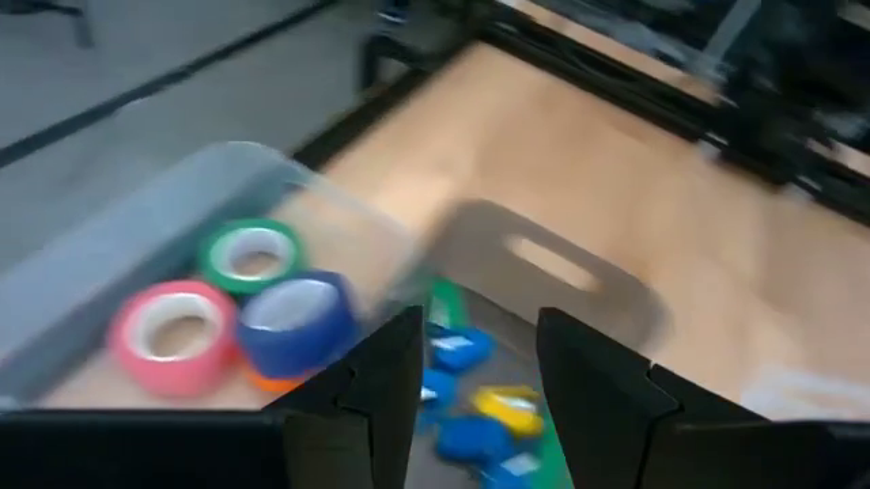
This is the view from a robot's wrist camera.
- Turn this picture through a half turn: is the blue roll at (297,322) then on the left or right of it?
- right
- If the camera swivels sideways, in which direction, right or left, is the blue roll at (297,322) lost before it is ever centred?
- right
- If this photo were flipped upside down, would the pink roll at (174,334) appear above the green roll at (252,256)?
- yes
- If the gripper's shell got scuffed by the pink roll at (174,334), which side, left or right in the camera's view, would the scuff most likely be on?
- left
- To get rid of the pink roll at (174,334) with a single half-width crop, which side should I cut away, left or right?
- left
